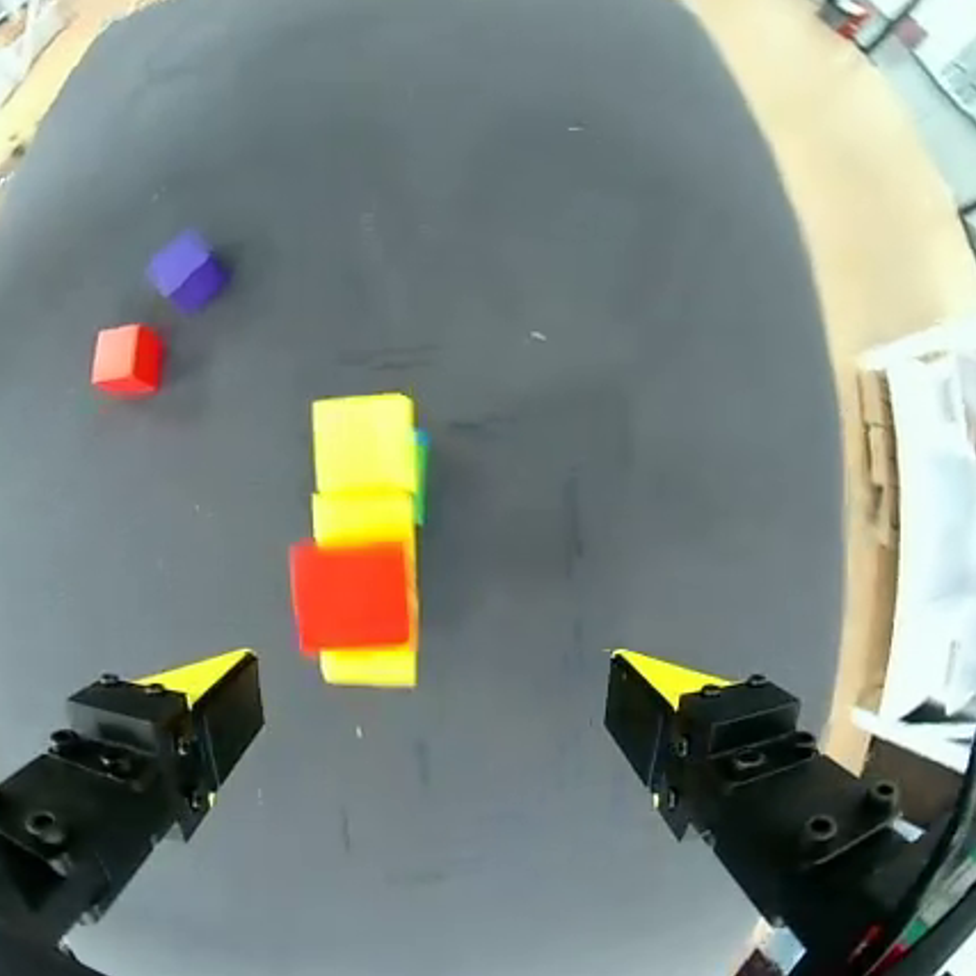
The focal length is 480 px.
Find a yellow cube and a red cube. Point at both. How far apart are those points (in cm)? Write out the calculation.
Yellow cube: pixel (362, 430), depth ≈ 15.1 cm
Red cube: pixel (353, 590), depth ≈ 14.0 cm
Gap in the image plane ≈ 4.9 cm
Depth gap = 15.1 - 14.0 = 1.1 cm
Distance = √(gap in the image plane² + depth gap²) = √(4.9² + 1.1²) = 5.0 cm
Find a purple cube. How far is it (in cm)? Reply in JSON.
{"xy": [186, 270], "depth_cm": 20.9}
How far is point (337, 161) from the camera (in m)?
0.247
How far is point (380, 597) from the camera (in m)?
0.140
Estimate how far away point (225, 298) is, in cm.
23.9
